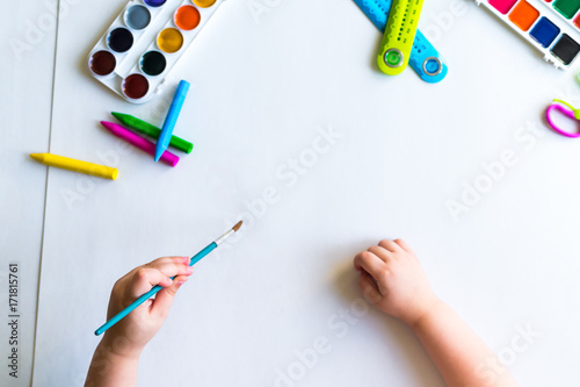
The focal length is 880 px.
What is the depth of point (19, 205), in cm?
86.9
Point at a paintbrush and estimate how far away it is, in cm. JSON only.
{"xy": [159, 287], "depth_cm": 75.3}
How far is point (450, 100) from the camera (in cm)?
86.4
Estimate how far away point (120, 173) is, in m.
0.87
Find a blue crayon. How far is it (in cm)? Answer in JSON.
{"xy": [171, 119], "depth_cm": 85.1}
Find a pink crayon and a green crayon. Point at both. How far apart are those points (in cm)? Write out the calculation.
Pink crayon: pixel (139, 142), depth: about 85.9 cm
Green crayon: pixel (152, 131), depth: about 85.9 cm
Offset across the image: about 1.6 cm
Depth offset = 85.9 - 85.9 = 0.0 cm
Total distance = sqrt(offset across the image^2 + depth offset^2) = sqrt(1.6^2 + 0.0^2) = 1.6 cm
